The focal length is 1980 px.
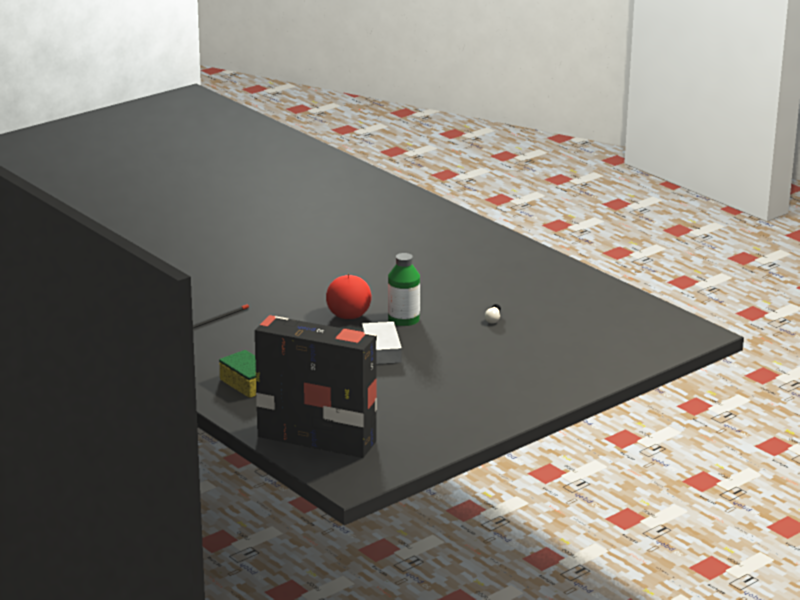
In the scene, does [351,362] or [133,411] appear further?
[351,362]

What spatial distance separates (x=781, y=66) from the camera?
529.1cm

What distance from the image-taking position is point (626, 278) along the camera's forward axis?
5158mm

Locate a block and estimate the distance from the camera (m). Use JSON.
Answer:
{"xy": [385, 341], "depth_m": 3.455}

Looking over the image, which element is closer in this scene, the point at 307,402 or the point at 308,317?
the point at 307,402

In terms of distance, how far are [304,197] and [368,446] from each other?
1.05 m

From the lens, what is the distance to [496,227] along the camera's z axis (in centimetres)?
396.9

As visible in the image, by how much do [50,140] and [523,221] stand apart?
1.58 metres

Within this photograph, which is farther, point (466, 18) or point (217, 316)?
point (466, 18)

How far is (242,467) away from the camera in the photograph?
428.6 centimetres

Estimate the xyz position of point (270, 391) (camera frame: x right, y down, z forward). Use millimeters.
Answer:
(-207, 146, 3162)

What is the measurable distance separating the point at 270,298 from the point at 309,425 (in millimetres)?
556

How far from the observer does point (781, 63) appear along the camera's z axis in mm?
5288

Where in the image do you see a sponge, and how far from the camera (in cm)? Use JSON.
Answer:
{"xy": [239, 372], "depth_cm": 332.5}

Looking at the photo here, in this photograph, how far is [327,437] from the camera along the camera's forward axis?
315.9cm

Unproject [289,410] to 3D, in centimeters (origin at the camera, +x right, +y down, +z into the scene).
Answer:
(-17.7, 17.7, 316.4)

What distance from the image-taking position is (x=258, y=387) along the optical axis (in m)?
3.17

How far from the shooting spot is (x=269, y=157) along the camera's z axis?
429.7cm

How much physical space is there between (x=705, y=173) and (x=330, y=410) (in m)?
2.72
